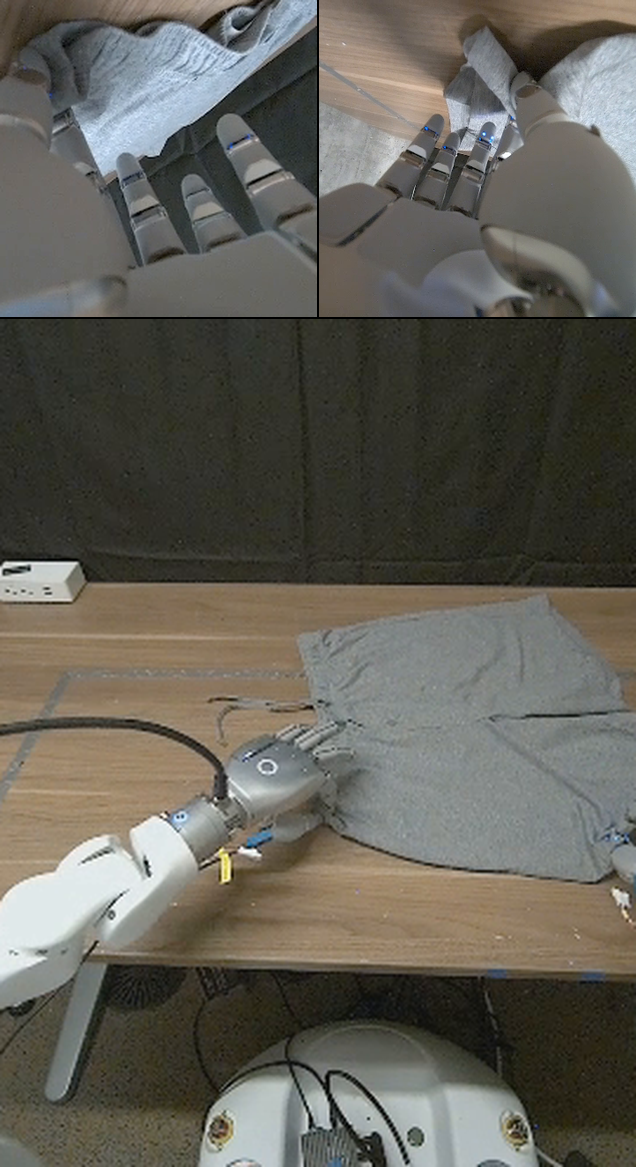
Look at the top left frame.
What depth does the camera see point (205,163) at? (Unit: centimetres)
74.1
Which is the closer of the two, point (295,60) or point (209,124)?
point (295,60)
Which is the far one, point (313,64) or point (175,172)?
point (175,172)
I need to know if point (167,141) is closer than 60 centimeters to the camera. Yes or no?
no
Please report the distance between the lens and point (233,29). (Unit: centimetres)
26.6
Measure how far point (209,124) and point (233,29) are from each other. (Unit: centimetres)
44.8
